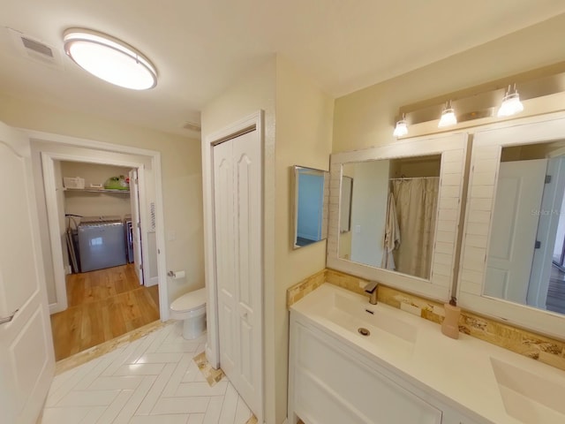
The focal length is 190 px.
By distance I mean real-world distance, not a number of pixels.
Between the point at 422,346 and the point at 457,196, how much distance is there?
814 mm

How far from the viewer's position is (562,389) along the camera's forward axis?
771mm

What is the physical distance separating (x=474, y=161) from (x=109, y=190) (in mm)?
5613

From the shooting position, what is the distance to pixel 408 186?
1.25 meters

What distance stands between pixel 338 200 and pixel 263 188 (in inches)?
26.6

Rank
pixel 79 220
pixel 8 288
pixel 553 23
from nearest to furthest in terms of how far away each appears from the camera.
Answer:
pixel 553 23 → pixel 8 288 → pixel 79 220

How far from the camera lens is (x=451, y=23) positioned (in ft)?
2.81

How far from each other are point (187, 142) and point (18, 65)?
1343 millimetres

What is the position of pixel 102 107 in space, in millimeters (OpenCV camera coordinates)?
(-1542, -898, 1651)

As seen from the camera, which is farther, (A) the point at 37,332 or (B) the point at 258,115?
(A) the point at 37,332

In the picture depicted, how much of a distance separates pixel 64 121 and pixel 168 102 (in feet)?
3.17

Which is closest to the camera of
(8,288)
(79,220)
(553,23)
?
(553,23)

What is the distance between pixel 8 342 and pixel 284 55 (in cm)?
221

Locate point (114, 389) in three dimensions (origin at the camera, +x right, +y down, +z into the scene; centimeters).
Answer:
(-135, 143, 155)

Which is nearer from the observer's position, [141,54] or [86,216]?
[141,54]

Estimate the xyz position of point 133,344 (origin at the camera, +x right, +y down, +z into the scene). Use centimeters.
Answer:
(-157, 139, 203)

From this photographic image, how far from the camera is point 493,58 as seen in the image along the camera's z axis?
0.96 metres

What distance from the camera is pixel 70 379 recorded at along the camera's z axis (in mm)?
1629

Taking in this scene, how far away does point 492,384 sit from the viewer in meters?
0.76

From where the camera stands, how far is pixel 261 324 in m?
1.25

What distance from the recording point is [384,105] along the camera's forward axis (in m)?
1.29

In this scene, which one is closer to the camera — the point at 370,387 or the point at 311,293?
the point at 370,387

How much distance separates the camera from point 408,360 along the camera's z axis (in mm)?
875
